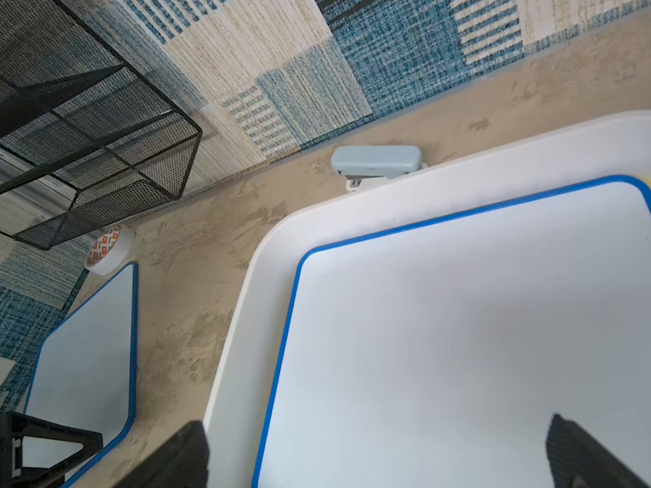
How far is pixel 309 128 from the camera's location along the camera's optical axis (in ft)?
1.825

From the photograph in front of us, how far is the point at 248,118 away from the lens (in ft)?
1.848

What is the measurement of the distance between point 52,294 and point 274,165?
506mm

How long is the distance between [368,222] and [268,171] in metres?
0.284

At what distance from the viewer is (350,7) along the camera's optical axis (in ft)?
1.367

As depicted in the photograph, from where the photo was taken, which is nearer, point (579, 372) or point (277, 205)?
point (579, 372)

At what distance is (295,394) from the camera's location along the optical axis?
0.296 metres

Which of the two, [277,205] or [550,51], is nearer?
[550,51]

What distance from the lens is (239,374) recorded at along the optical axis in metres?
0.305

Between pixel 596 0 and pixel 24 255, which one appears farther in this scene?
pixel 24 255

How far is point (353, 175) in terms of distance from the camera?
39.7 cm

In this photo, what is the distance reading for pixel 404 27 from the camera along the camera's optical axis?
16.53 inches

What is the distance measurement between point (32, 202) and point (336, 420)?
0.766 meters

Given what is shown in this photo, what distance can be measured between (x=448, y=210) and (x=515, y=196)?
2.21 inches

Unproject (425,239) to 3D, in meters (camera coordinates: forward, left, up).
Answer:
(0.300, -0.090, 0.004)

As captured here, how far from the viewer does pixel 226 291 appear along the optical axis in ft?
1.564

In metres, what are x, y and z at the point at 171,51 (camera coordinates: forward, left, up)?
(0.505, 0.198, 0.238)
